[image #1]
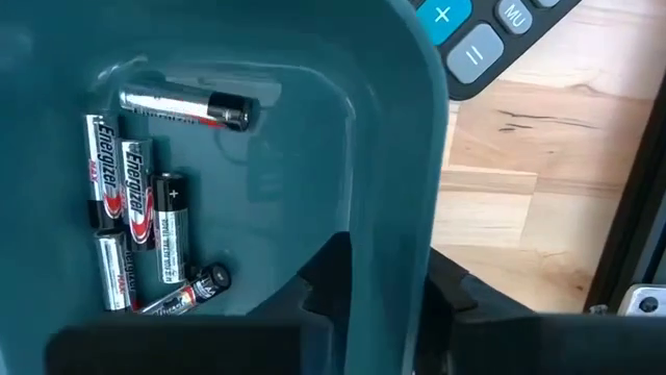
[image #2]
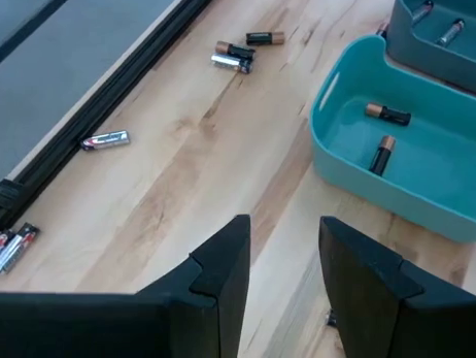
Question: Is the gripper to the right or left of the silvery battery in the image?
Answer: Right

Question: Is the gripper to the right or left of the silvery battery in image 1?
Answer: Right

